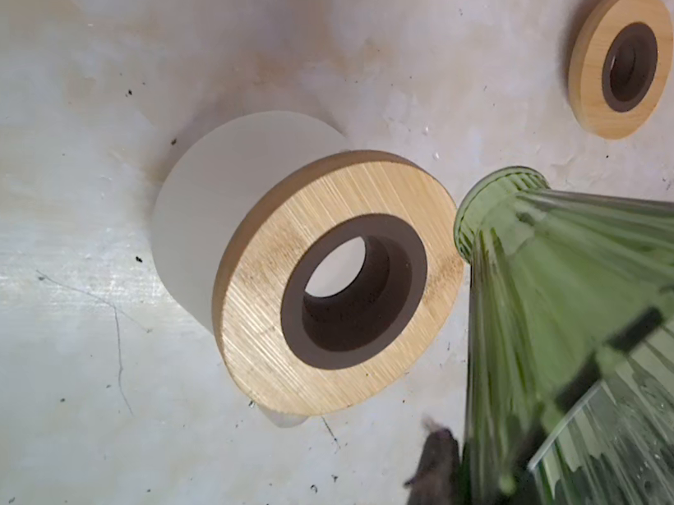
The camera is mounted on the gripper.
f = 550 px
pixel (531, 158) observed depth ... 36.8 cm
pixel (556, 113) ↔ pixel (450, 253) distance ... 19.3 cm
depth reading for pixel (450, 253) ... 22.9 cm
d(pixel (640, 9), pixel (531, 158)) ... 12.2 cm
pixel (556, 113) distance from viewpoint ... 36.2 cm
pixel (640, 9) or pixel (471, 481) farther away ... Pixel (640, 9)
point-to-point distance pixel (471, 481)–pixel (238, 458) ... 30.1 cm
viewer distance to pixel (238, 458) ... 36.3 cm
